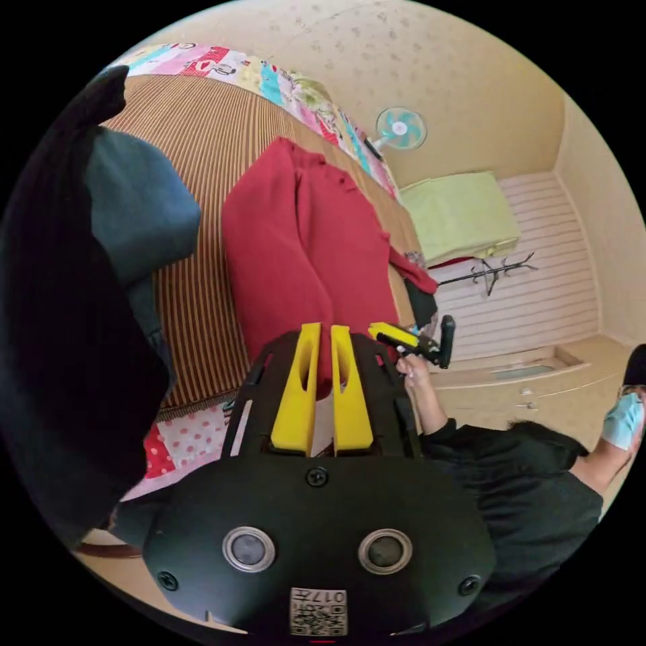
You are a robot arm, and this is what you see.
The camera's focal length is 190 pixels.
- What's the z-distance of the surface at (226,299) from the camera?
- It's roughly 269 mm from the lens.
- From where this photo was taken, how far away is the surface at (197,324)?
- Roughly 232 mm.
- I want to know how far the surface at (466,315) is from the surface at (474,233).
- approx 1196 mm
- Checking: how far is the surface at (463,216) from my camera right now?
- Its depth is about 1731 mm.
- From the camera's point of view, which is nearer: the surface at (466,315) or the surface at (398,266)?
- It looks like the surface at (398,266) is nearer.
